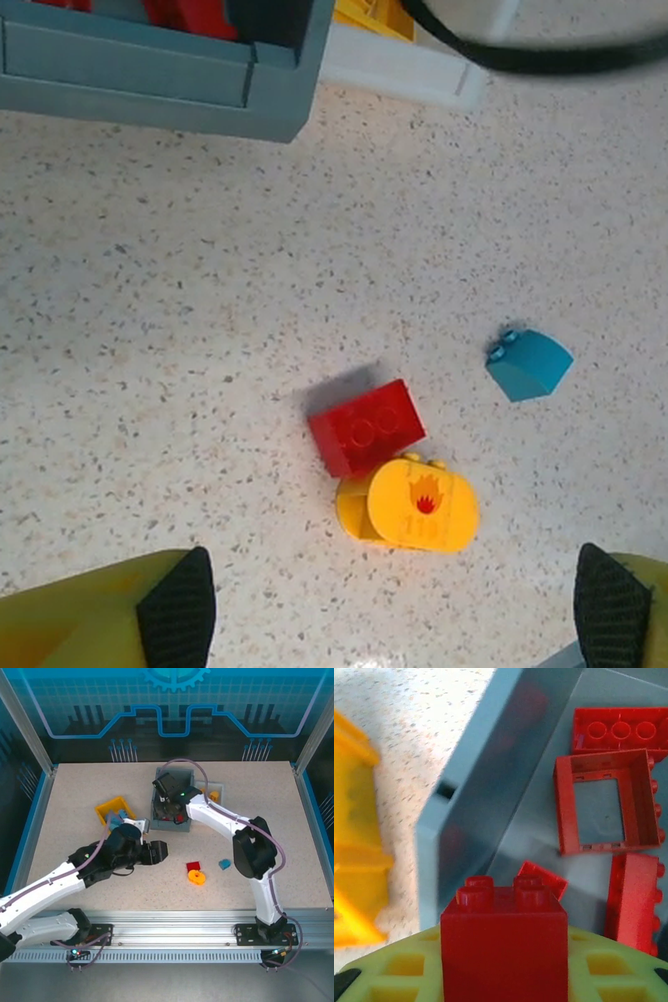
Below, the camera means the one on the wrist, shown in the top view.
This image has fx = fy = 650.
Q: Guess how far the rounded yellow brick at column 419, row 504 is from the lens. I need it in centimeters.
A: About 29.6 cm from the camera.
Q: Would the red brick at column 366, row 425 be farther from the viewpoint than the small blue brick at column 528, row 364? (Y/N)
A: N
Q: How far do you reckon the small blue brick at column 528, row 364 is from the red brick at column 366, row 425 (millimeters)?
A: Roughly 112 mm in a straight line.
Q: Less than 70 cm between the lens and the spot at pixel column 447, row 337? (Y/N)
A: Y
